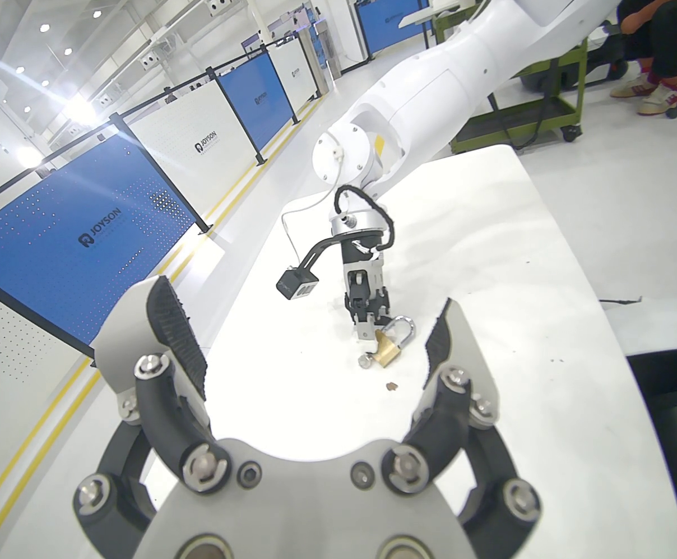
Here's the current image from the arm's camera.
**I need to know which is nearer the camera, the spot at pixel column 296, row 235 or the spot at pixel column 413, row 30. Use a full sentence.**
In the comparison between the spot at pixel column 296, row 235 and the spot at pixel column 413, row 30, the closer to the camera is the spot at pixel column 296, row 235.

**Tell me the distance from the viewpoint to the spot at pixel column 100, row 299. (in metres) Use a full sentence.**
Seen from the camera, the spot at pixel column 100, row 299 lies at a depth of 1.69 metres.

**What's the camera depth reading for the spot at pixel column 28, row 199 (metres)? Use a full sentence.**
In camera coordinates, the spot at pixel column 28, row 199 has a depth of 1.34 metres.

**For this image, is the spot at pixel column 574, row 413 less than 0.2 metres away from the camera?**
no

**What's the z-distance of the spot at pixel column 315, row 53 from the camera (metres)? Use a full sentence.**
The depth of the spot at pixel column 315, row 53 is 4.54 metres.

